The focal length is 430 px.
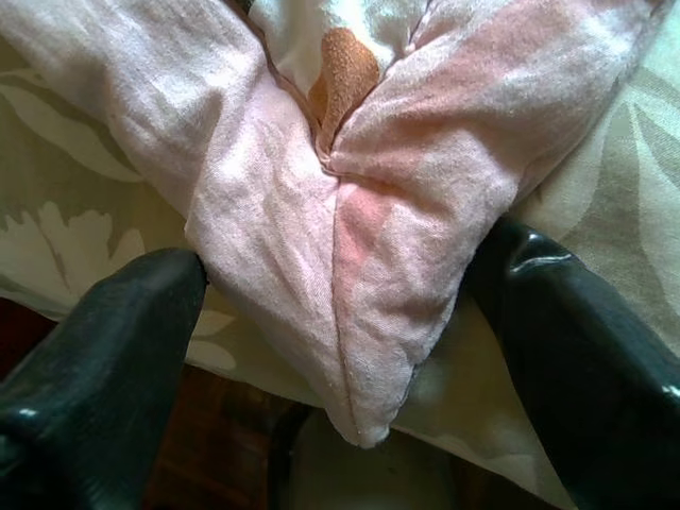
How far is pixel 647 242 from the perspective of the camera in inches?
3.47

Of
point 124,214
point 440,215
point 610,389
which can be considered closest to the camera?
point 610,389

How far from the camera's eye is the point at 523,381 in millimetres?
79

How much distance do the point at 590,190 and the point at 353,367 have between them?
0.205 feet

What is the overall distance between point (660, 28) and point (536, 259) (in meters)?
0.05

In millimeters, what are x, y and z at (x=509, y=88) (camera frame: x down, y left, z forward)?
(-30, -32, 77)

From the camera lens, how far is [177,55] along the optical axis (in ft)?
0.29

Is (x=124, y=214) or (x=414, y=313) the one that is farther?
(x=124, y=214)

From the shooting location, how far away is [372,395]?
0.279 ft

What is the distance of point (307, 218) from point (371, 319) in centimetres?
2.4

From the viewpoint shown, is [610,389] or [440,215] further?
[440,215]

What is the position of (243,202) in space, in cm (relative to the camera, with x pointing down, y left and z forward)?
(-1.0, 2.0, 9.0)

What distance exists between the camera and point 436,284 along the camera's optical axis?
8.2cm

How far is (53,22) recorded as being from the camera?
0.09 metres

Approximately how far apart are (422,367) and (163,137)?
8.0 centimetres

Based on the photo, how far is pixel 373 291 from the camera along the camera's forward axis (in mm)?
82

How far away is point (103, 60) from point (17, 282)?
0.11 m

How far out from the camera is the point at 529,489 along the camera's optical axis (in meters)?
0.11

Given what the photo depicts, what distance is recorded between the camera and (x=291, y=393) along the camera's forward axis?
0.12 metres

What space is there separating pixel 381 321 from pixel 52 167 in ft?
0.37

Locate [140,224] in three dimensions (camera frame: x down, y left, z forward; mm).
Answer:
(-8, 57, 123)

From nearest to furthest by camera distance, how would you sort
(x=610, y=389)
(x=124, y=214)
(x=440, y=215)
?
(x=610, y=389), (x=440, y=215), (x=124, y=214)

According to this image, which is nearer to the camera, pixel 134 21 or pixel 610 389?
pixel 610 389
